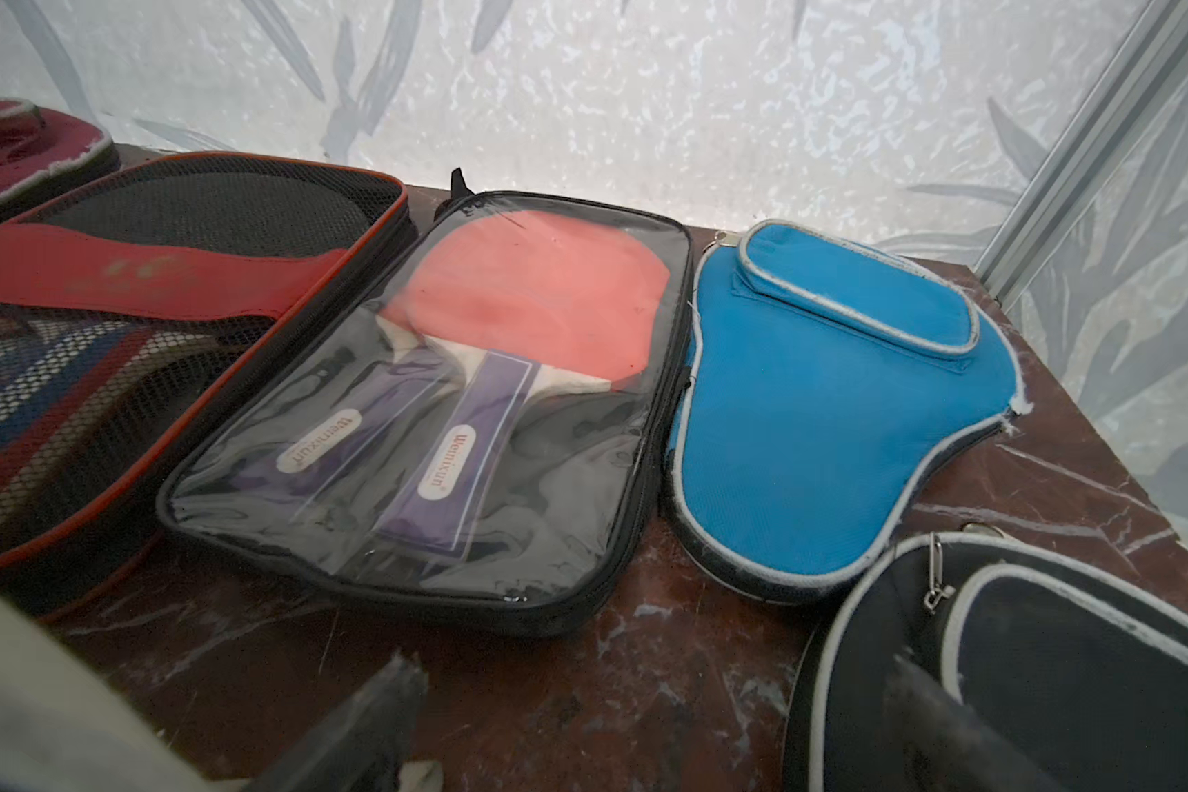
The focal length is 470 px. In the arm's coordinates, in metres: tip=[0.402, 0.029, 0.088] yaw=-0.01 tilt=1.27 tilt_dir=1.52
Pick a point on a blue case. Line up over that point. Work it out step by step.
Blue case: at (850, 369)
Going straight down, the gripper lands at: (618, 771)
Error right in the picture ≈ 0.110 m
Error up in the picture ≈ 0.158 m
Picture right, in the arm's axes = (cos(yaw), sin(yaw)) = (cos(-0.01), sin(-0.01)) = (1.000, -0.010)
Picture up, in the arm's axes = (-sin(yaw), cos(yaw)) = (0.010, 1.000)
Move = error right × picture right + error up × picture up = 0.110 × (1.000, -0.010) + 0.158 × (0.010, 1.000) = (0.112, 0.157) m
New position = tip + move = (0.402, 0.029) + (0.112, 0.157) = (0.514, 0.186) m
Length of the move = √(0.112² + 0.157²) = 0.193 m
Already lined up (within 0.02 m)? 0.193 ≥ 0.02, so no
